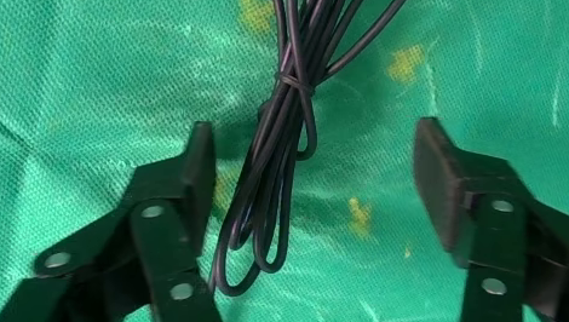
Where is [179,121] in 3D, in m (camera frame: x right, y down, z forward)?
(-0.033, -0.013, 0.166)

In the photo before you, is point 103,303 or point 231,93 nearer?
point 103,303

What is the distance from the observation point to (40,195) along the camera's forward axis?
16.3cm

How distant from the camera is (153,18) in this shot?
0.15 metres

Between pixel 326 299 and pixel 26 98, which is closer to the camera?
pixel 26 98

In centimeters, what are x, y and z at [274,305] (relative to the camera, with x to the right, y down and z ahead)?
(-0.4, 5.4, 20.3)

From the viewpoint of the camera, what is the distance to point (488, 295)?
0.304ft

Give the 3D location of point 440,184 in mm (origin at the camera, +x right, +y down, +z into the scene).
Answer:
(40, 6, 138)

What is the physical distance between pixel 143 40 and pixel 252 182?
54 mm

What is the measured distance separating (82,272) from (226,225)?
0.239 feet

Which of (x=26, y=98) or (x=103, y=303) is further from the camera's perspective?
(x=26, y=98)

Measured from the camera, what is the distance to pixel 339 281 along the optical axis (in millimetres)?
207

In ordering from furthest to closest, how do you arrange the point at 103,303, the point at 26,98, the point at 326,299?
the point at 326,299
the point at 26,98
the point at 103,303

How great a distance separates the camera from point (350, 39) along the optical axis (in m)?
0.17

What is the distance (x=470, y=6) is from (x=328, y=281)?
11.3 centimetres

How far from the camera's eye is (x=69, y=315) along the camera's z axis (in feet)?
0.31

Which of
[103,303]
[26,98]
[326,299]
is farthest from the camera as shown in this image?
[326,299]

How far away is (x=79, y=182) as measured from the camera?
164mm

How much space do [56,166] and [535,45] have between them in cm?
17.2

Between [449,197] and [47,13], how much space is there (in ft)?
0.39

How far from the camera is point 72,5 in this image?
0.14 metres

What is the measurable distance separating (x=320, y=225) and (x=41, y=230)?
0.307 feet

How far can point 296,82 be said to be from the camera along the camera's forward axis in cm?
15.3
